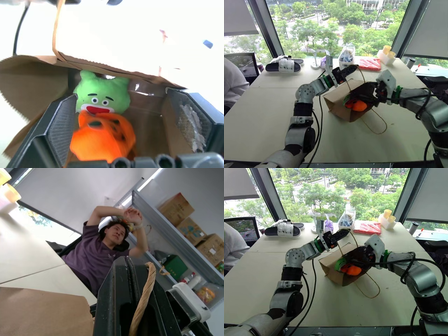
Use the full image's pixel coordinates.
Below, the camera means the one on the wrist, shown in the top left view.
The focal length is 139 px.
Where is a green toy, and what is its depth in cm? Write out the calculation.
Position in the image: (102, 96)
Edges: (73, 90), (129, 95)
Apparent span = √((129 − 73)² + (95 − 90)²) = 56 px
Actual span ≈ 8.6 cm
Depth = focal length × actual span ÷ apparent span = 139 × 8.6 ÷ 56 = 21.3 cm
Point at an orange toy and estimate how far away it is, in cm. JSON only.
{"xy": [103, 138], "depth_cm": 14.1}
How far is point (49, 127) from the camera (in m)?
0.063
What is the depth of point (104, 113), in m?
0.207
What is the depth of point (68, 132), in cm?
8.4
